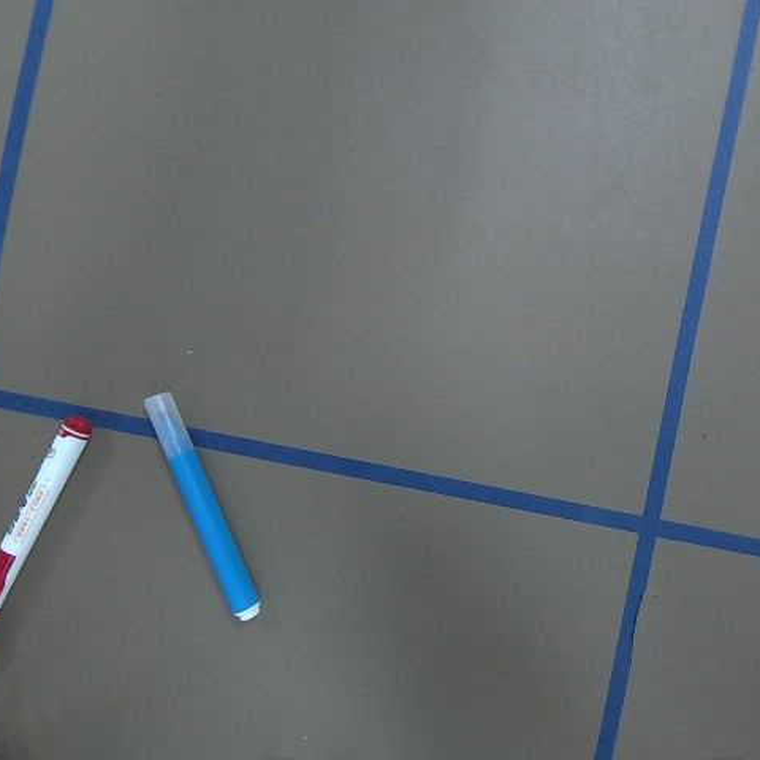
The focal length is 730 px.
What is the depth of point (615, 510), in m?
0.42
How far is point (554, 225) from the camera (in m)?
0.42
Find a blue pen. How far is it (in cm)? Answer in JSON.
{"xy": [235, 578], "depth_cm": 40.0}
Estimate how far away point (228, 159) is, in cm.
41.8
